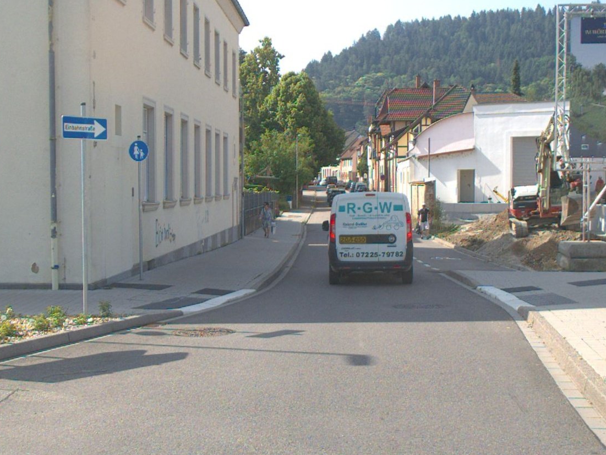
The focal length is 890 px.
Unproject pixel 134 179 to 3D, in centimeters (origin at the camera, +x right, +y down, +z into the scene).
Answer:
(-360, -97, 1884)

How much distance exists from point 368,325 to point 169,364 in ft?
11.2

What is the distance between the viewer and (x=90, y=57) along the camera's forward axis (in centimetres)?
1562

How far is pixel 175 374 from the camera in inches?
324

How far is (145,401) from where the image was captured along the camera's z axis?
23.0 feet

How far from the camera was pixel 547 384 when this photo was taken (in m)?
7.64

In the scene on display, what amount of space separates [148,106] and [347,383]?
14171mm

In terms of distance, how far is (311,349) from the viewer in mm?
9498

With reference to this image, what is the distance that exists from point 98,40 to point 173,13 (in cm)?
770

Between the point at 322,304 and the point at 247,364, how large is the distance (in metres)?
5.56

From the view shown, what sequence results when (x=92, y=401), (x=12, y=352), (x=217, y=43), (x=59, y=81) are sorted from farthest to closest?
1. (x=217, y=43)
2. (x=59, y=81)
3. (x=12, y=352)
4. (x=92, y=401)

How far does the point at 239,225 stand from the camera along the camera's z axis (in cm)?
3899

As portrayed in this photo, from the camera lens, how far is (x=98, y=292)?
15236 millimetres

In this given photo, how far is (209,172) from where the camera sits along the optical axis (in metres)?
30.8

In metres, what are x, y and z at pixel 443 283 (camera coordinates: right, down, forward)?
(2.83, 1.07, 18.11)

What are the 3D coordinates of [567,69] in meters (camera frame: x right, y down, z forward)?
(5.99, -3.41, 20.38)

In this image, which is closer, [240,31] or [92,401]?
[92,401]

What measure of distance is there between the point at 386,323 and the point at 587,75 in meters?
11.2

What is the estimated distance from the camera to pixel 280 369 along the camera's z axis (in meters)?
8.34

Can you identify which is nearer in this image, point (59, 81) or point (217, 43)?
point (59, 81)

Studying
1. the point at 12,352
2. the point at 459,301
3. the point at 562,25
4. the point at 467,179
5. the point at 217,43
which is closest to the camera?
the point at 12,352

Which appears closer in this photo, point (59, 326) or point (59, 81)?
point (59, 326)

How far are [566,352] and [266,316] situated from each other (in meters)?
5.02
